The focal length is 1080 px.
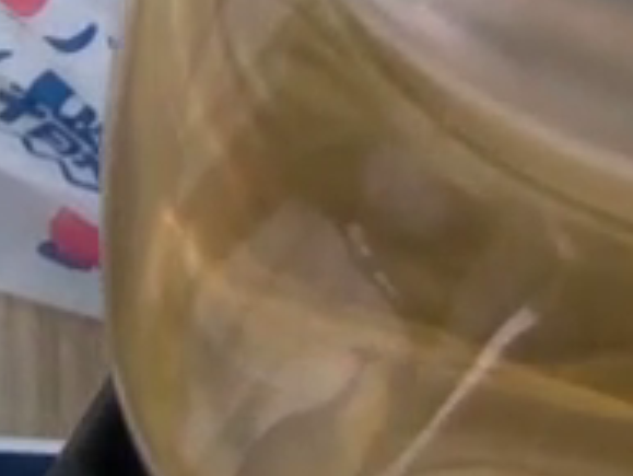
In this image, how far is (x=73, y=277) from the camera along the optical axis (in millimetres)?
269

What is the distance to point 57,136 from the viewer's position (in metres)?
0.241

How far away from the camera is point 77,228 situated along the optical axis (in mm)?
264

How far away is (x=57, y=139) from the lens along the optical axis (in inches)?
9.48

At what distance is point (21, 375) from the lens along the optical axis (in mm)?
254
